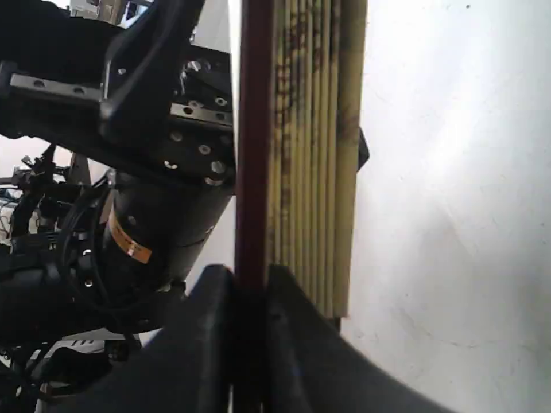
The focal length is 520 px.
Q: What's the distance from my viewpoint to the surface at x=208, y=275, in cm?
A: 10.9cm
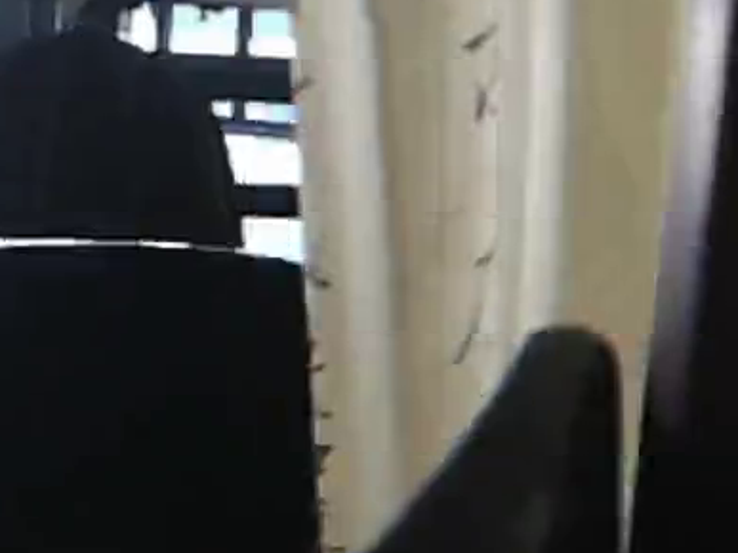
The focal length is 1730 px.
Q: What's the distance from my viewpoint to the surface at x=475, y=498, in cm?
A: 9.3cm
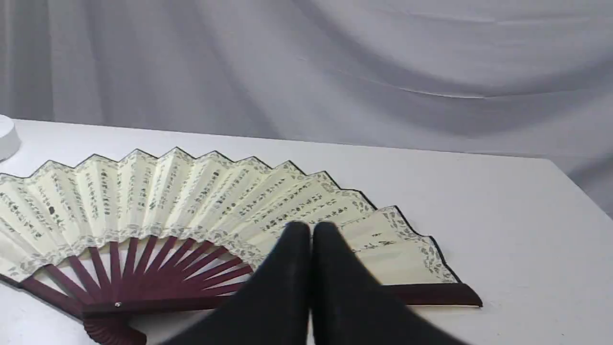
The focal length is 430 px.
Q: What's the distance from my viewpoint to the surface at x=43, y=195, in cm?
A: 51.3cm
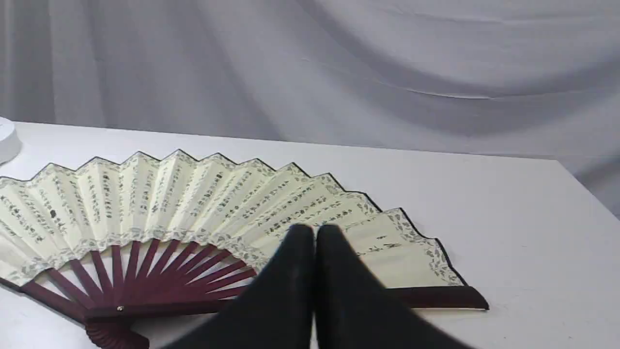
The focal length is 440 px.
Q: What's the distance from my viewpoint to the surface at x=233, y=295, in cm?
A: 36.8cm
